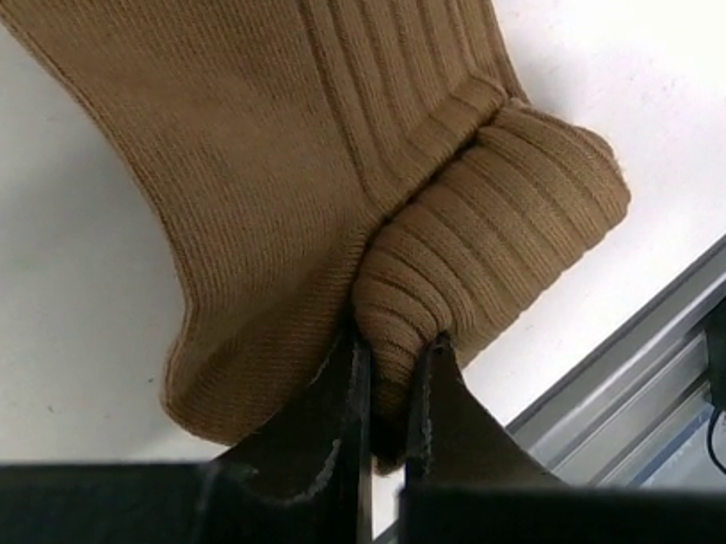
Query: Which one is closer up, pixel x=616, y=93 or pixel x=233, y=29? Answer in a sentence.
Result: Of pixel x=616, y=93 and pixel x=233, y=29, nearest the camera position is pixel x=233, y=29.
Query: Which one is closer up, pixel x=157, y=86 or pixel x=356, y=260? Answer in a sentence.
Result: Of pixel x=157, y=86 and pixel x=356, y=260, nearest the camera position is pixel x=157, y=86.
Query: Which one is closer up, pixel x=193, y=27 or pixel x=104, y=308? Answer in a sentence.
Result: Of pixel x=193, y=27 and pixel x=104, y=308, nearest the camera position is pixel x=193, y=27.
